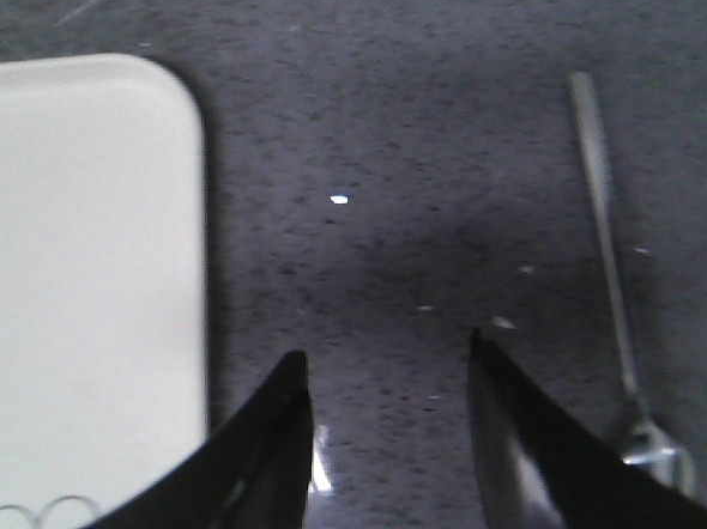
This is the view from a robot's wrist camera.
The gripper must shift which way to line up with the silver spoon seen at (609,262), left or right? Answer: For the silver spoon seen at (609,262), it's right.
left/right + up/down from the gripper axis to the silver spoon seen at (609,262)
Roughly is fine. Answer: It's 0.09 meters right and 0.02 meters down in the gripper's frame.
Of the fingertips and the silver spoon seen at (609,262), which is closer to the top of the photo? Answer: The silver spoon seen at (609,262) is nearer the top of the photo than the fingertips.
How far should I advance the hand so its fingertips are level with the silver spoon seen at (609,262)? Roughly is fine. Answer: Something like 0.11 meters.
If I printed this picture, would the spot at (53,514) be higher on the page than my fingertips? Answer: No.
